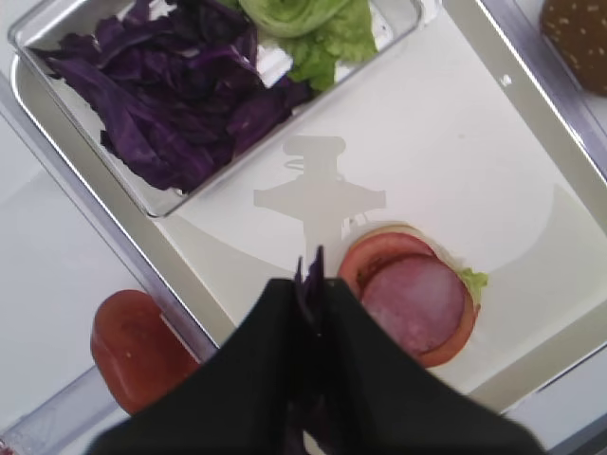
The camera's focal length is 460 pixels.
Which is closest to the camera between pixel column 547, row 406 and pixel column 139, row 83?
The closer one is pixel column 139, row 83.
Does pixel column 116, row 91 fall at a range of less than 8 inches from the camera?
No.
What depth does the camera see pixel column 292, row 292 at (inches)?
Depth: 4.3 inches.
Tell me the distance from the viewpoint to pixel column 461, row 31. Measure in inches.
Maybe 11.4 inches.
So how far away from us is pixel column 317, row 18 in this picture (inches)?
Its depth is about 10.4 inches.
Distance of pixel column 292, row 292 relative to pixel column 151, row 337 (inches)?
About 7.9 inches apart.
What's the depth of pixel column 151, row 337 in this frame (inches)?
Approximately 11.1 inches.
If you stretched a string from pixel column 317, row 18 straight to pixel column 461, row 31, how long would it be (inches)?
Roughly 3.7 inches in a straight line.
